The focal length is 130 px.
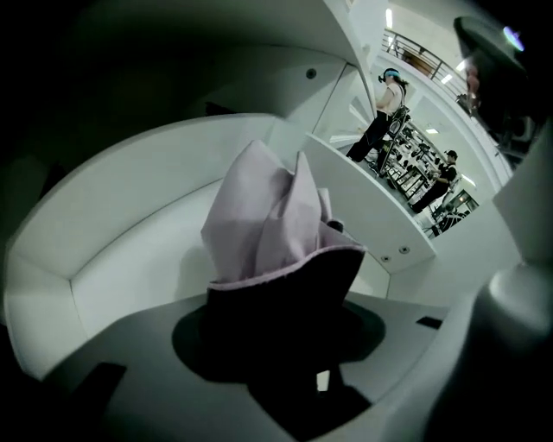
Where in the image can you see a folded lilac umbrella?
(268, 216)

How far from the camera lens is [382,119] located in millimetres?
937

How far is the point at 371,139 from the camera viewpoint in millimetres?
1131

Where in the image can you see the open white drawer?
(130, 251)
